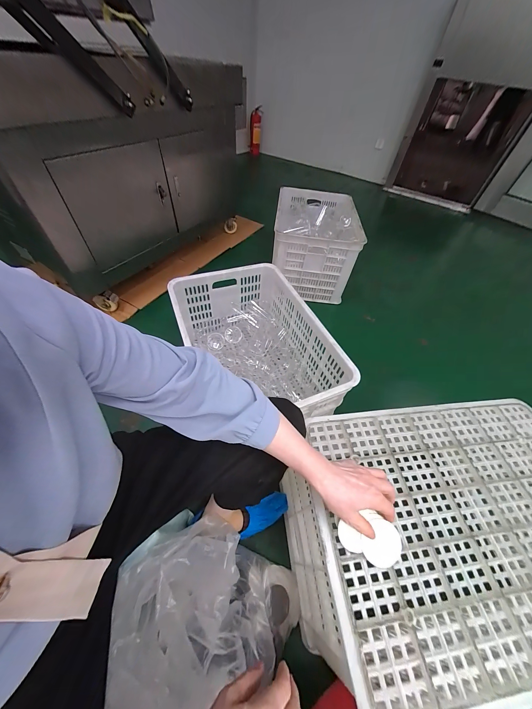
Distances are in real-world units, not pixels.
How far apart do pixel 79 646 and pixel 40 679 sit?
55mm

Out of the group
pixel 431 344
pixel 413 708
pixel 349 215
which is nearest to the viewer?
pixel 413 708

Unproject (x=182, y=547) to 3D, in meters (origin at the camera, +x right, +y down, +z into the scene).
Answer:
(-0.164, 0.378, 0.470)

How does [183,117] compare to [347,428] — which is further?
[183,117]

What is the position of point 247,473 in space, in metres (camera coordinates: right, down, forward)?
(-0.033, 0.210, 0.422)

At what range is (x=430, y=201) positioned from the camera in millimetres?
2121

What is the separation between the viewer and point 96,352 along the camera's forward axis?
23.5 cm

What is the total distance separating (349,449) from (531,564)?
32.1cm

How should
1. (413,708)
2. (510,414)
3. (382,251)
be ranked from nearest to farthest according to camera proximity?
1. (413,708)
2. (510,414)
3. (382,251)

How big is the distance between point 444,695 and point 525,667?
0.409ft

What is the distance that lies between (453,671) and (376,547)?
0.499ft

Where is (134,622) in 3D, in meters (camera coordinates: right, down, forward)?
(-0.208, 0.424, 0.379)

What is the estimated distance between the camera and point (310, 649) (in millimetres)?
540

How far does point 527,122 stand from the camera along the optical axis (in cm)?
156.1

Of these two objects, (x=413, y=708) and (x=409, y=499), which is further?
(x=409, y=499)

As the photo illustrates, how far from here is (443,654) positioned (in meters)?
0.33

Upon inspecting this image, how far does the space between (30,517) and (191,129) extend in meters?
1.24

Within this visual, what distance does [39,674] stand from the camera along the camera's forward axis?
379mm

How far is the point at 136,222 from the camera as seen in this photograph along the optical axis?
46.17 inches

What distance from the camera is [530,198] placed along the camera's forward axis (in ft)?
5.58

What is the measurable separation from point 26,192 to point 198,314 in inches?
23.41

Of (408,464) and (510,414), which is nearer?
(408,464)

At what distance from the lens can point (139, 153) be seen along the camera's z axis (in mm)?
923
